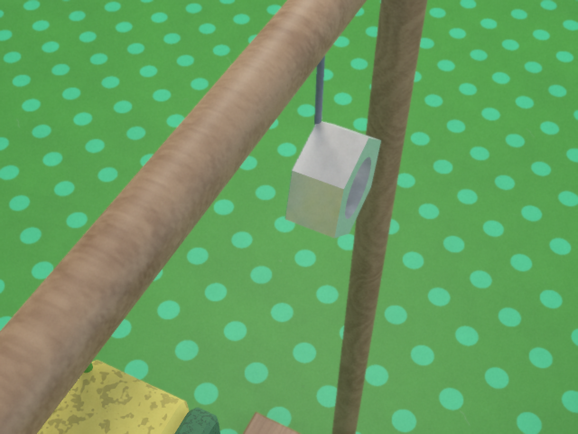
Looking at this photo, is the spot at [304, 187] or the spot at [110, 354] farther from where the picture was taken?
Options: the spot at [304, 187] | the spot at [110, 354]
the spot at [110, 354]

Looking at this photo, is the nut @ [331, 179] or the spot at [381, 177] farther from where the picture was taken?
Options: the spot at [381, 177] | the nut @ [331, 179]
the spot at [381, 177]

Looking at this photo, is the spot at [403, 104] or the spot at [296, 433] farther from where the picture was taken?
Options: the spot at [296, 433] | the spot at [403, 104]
the spot at [296, 433]

